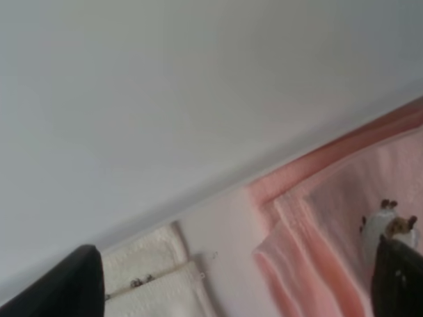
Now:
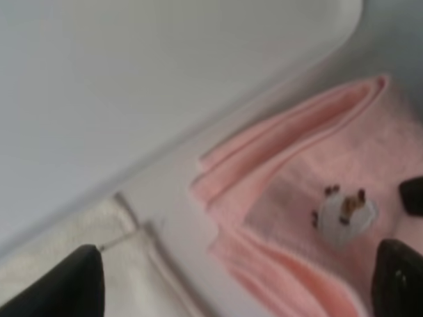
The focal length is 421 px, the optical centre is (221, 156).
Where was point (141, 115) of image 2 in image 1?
[212, 143]
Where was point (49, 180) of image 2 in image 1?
[109, 197]
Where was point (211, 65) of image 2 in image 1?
[291, 101]
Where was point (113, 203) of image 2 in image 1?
[168, 230]
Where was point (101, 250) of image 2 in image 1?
[148, 277]
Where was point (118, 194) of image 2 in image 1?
[176, 222]
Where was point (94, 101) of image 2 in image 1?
[167, 123]
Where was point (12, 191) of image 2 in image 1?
[71, 204]
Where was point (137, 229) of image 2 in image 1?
[188, 260]
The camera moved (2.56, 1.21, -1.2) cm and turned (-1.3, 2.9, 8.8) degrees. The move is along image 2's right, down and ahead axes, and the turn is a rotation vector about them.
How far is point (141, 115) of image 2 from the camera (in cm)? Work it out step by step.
Match in image 1: (212, 143)
Lens distortion: small
Without the rotation = (212, 143) rotated by (1.3, -2.9, -8.8) degrees = (188, 137)
Disparity in x = 188 - 141 = 47 px
Pixels from centre = 188 - 221 = -33 px
Depth = (focal length * move right - pixels from centre * move ahead) / disparity = (421 * 2.56 - (-33) * (-1.2)) / 47 = (1077.76 - 39.6) / 47 = 1038.16 / 47 = 22.1 cm
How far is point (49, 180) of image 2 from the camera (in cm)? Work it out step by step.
Match in image 1: (109, 197)
Lens distortion: small
Without the rotation = (109, 197) rotated by (1.3, -2.9, -8.8) degrees = (93, 206)
Disparity in x = 93 - 49 = 44 px
Pixels from centre = 93 - 221 = -128 px
Depth = (focal length * move right - pixels from centre * move ahead) / disparity = (421 * 2.56 - (-128) * (-1.2)) / 44 = (1077.76 - 153.6) / 44 = 924.16 / 44 = 21.0 cm
